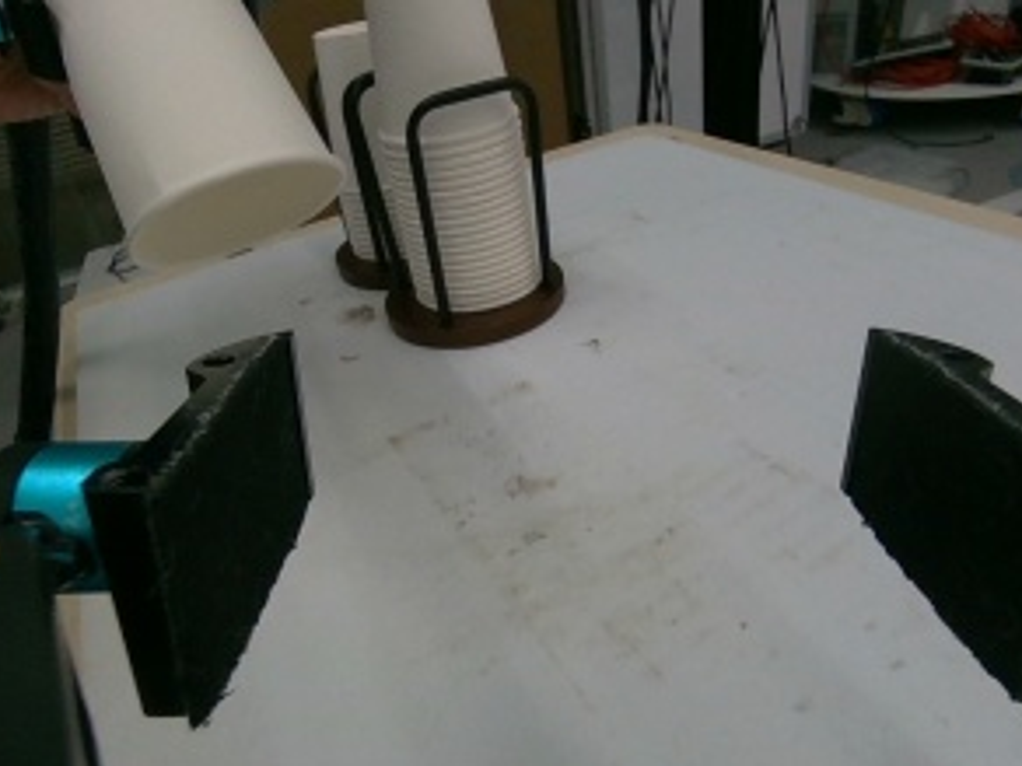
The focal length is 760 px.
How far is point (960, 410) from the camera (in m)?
0.085
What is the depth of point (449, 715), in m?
0.229
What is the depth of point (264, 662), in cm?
25.5
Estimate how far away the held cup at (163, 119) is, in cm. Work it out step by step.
Real size ~ 5.7 cm
Endpoints: (93, 144), (284, 77)
Size in the image = sqrt((284 - 93)**2 + (144 - 77)**2) = 202 px
Distance = focal length * real size / size in the image = 760 * 5.7 / 202 = 21.4 cm
